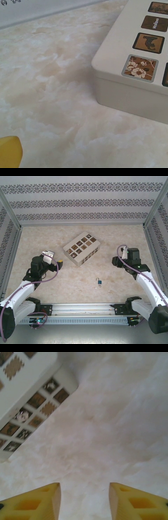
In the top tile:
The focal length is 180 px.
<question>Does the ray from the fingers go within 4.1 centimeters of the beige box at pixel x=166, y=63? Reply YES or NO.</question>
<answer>NO</answer>
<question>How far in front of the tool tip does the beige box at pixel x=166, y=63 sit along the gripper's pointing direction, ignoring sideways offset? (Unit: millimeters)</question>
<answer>138 millimeters more.</answer>
